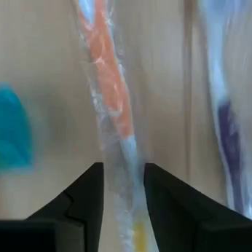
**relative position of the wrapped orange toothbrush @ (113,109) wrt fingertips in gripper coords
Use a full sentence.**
My fingers reach the wrapped orange toothbrush @ (113,109) once I move 1 cm left, 3 cm up and 1 cm forward.

